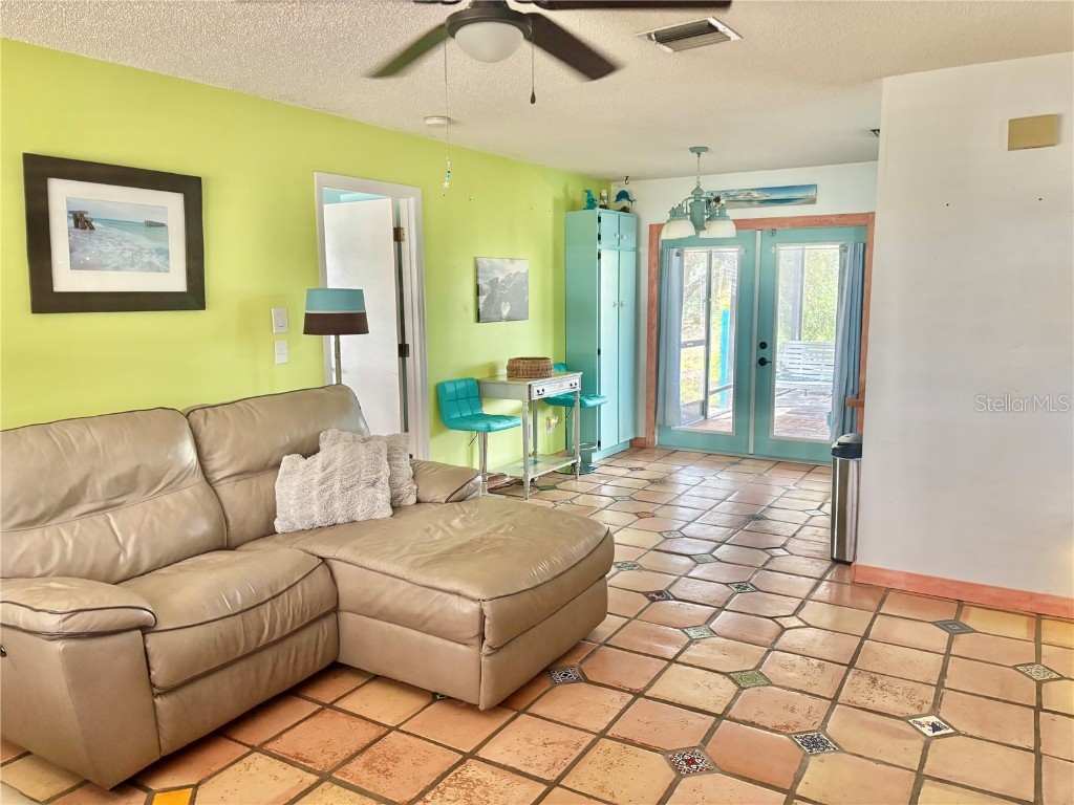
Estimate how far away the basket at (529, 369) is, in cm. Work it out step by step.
Edges: (506, 368), (553, 368)
True span ≈ 35.7 cm
Apparent span = 553 − 506 = 47 px
Focal length ≈ 810 px
Depth = focal length × true span / apparent span = 810 × 35.7 / 47 = 615.3 cm
